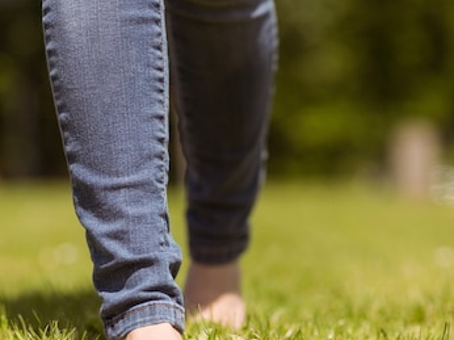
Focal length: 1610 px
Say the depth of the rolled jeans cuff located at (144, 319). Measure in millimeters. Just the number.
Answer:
1920
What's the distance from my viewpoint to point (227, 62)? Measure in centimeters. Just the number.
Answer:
241.0
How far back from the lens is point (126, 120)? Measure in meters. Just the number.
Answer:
1.936
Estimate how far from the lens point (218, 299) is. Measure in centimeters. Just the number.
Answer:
248.2
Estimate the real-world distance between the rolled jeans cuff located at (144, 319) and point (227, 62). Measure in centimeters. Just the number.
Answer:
62.6
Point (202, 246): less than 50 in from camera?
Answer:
No.
